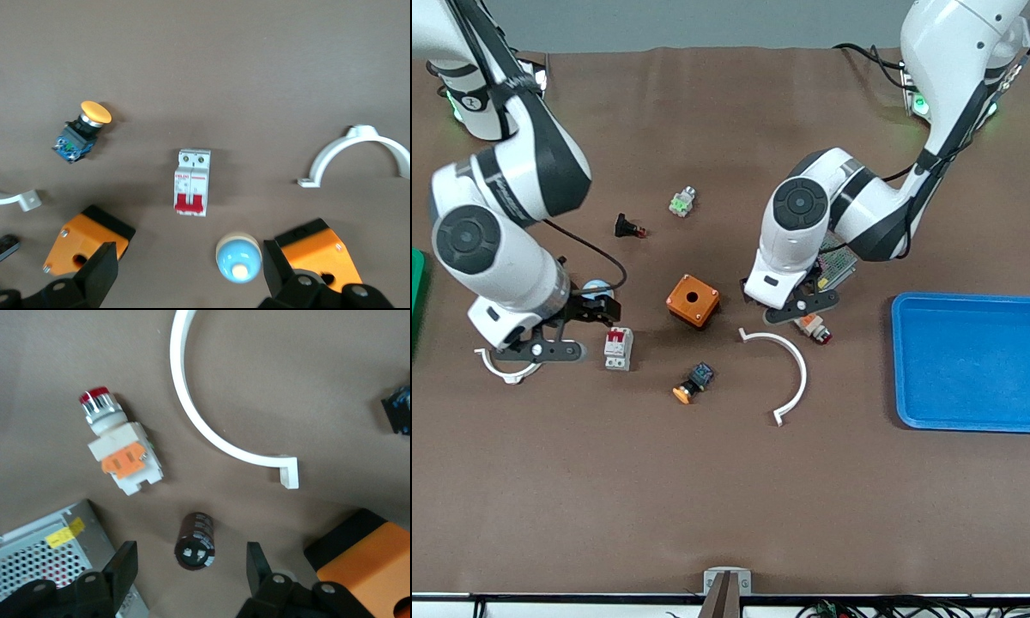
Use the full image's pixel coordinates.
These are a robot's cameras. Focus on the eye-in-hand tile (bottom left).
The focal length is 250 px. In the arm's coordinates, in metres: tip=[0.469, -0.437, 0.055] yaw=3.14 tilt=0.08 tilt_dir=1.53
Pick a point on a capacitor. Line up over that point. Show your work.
Capacitor: at (195, 541)
Where the gripper would land: (192, 549)
Offset right in the picture ≈ 0.003 m
Offset up in the picture ≈ 0.006 m
Picture right, in the arm's axes = (cos(yaw), sin(yaw)) = (cos(3.14), sin(3.14)) = (-1.000, 0.002)
Picture up, in the arm's axes = (-sin(yaw), cos(yaw)) = (-0.002, -1.000)
Move = offset right × picture right + offset up × picture up = 0.003 × (-1.000, 0.002) + 0.006 × (-0.002, -1.000) = (-0.003, -0.006) m
New position = tip + move = (0.469, -0.437) + (-0.003, -0.006) = (0.466, -0.443) m
Length of the move = √((-0.003)² + (-0.006)²) = 0.007 m
Lined up before moving (within 0.02 m)? 0.007 < 0.02, so yes
